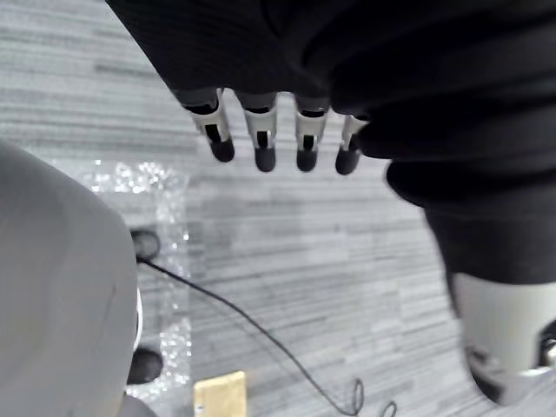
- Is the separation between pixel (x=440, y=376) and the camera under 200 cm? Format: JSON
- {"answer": true}
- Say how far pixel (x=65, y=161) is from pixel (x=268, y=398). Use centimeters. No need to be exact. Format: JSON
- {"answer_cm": 65}
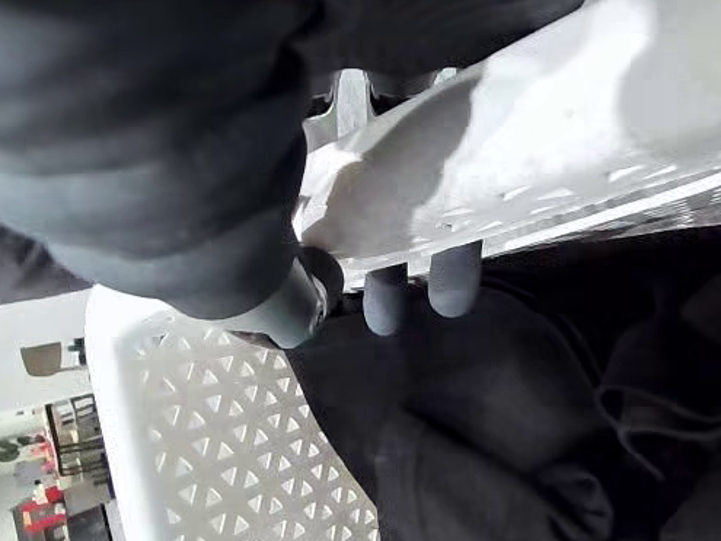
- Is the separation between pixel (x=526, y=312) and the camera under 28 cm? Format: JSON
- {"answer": true}
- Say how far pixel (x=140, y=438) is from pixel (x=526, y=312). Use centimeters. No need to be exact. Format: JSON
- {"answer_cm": 16}
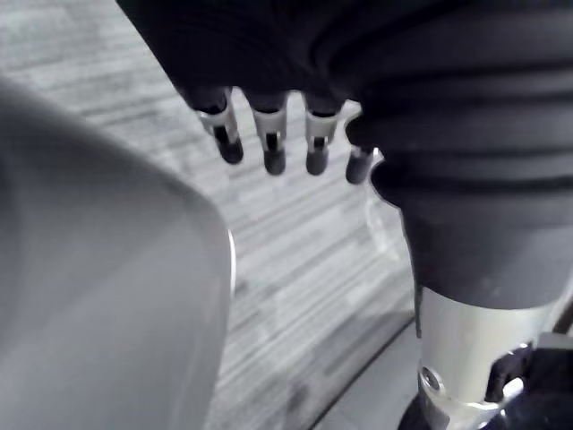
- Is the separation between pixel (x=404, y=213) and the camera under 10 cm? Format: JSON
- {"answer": true}
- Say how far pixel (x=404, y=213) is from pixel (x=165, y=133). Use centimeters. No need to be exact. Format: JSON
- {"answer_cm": 65}
